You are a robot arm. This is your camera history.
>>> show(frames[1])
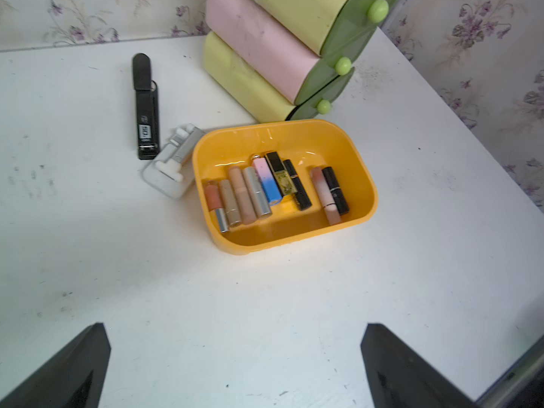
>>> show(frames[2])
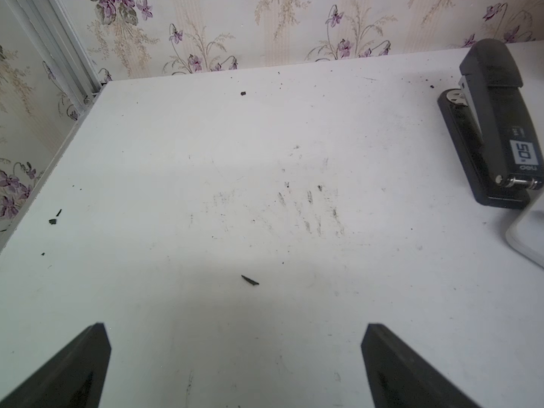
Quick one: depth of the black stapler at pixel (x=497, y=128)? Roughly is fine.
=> roughly 0.22 metres
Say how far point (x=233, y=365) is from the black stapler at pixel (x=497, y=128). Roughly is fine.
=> roughly 0.25 metres
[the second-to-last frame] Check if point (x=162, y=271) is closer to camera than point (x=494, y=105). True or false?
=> true
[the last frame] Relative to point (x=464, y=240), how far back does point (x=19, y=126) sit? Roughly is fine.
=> roughly 0.08 metres
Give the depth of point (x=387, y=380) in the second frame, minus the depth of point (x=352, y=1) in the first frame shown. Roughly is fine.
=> -0.19 metres
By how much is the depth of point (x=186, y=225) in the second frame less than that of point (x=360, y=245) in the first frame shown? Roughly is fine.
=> 0.19 metres
